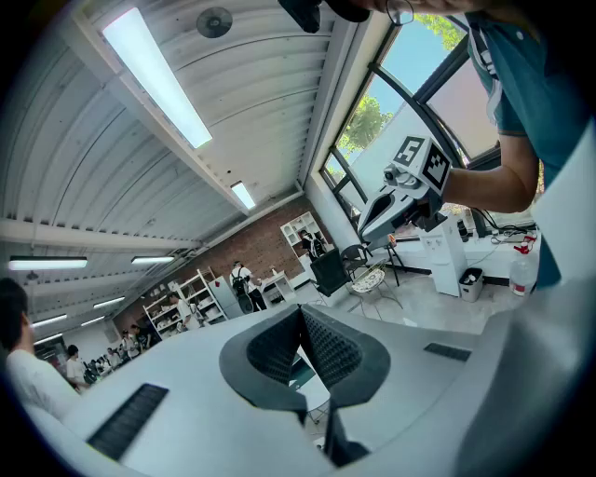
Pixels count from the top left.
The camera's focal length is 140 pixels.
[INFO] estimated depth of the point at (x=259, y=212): 6.66 m.
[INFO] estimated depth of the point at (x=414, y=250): 2.64 m.
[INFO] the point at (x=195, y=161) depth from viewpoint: 2.10 m.
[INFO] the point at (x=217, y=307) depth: 5.70 m.
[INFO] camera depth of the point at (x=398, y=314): 2.12 m.
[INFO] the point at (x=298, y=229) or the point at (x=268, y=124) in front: The point at (x=268, y=124).
